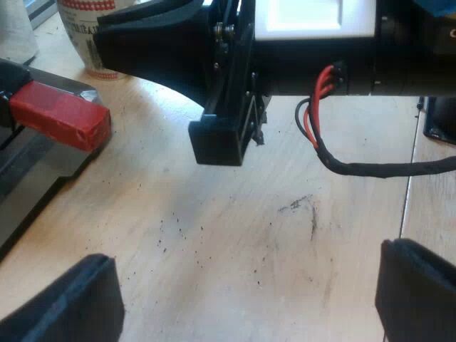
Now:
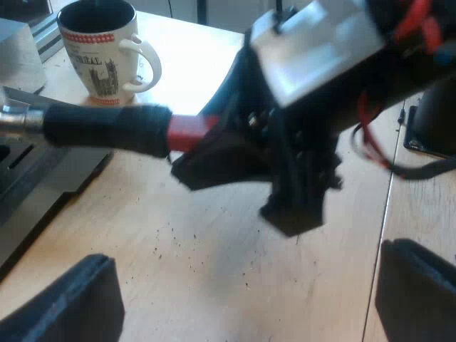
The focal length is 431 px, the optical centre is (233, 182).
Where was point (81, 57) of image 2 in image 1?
[78, 25]
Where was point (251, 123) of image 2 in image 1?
moved
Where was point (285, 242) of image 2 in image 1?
[299, 237]
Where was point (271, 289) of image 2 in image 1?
[285, 289]
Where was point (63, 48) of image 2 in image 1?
[55, 14]
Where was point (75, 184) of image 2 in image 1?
[70, 168]
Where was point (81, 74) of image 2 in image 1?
[77, 44]
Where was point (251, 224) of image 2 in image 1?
[263, 216]
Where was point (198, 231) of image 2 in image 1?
[205, 223]
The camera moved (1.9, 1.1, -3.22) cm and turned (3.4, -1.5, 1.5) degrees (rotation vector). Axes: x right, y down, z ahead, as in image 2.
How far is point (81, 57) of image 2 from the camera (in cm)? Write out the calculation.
In image 1: (78, 25)
Lens distortion: small
Corrected for the turn = (78, 25) rotated by (-3.4, 1.5, -1.5) degrees = (90, 58)
Parallax in x = 90 - 81 = 9 px, too small to triangulate
Estimated depth ≈ 45.6 cm
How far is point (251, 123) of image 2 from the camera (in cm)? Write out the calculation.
In image 1: it moved, so can't triangulate
Estimated depth ≈ 21.2 cm
